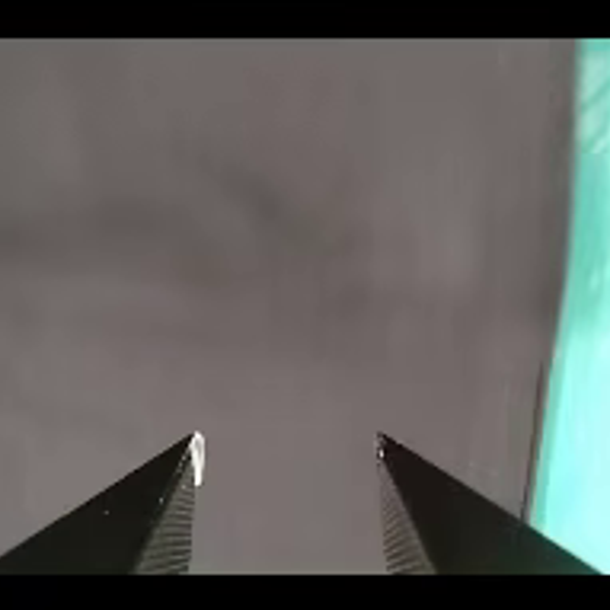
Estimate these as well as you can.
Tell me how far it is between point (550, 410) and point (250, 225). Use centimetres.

about 12.7 cm

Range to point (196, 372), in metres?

about 0.303 m

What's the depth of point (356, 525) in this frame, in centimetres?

about 31.4 cm

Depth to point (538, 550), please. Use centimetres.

about 11.4 cm

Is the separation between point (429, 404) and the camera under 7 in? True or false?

false

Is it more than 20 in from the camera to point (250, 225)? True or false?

false

